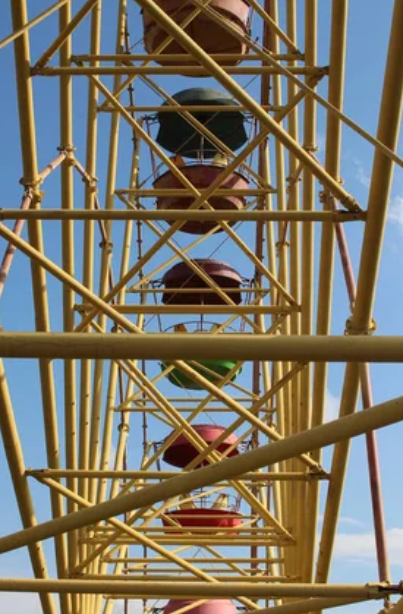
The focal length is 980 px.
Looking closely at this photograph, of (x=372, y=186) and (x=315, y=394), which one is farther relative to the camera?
(x=315, y=394)

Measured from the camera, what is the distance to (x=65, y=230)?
350 inches

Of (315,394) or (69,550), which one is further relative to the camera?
(69,550)

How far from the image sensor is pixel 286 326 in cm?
1156

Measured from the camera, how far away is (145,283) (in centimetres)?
1312

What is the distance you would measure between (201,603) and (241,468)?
935cm

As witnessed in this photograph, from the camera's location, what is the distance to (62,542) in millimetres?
10002

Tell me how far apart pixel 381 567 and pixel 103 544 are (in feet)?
11.4

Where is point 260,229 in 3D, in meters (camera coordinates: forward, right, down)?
(15.45, 0.92, -1.22)

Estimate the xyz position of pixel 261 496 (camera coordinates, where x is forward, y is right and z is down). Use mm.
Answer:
(16020, 985, 3101)

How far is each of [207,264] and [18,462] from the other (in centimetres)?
613

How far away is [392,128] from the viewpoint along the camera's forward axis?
6.14 m

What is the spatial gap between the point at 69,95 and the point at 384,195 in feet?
11.2

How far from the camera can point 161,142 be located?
13.5 metres

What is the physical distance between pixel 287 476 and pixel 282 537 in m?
2.01

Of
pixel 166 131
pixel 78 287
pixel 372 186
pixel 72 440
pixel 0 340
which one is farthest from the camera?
pixel 166 131

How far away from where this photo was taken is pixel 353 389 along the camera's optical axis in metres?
7.51

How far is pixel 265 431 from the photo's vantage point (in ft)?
29.9

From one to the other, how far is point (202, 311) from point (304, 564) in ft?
9.74

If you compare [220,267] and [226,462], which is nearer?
[226,462]

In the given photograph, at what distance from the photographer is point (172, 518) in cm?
1439

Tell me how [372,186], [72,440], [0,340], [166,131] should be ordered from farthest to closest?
[166,131], [72,440], [372,186], [0,340]

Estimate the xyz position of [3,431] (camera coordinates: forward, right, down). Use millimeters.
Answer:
(7955, -1618, 1019)
